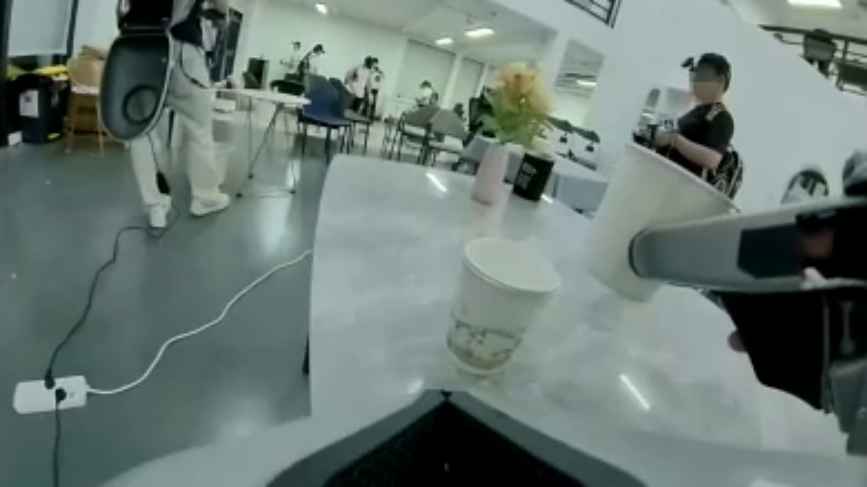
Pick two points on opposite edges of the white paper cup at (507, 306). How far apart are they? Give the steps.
Actual size ~ 5.8 cm
Opposite edges: (457, 297), (540, 313)
Apparent size = sqrt((540 - 457)**2 + (313 - 297)**2) = 85 px
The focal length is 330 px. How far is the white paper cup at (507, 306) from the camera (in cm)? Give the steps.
Depth = focal length * actual size / apparent size = 330 * 5.8 / 85 = 22.5 cm
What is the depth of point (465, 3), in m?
4.342
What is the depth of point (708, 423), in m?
0.245
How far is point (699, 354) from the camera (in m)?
0.356
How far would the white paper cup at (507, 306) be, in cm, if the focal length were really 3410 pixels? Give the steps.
Depth = focal length * actual size / apparent size = 3410 * 5.8 / 85 = 232.7 cm
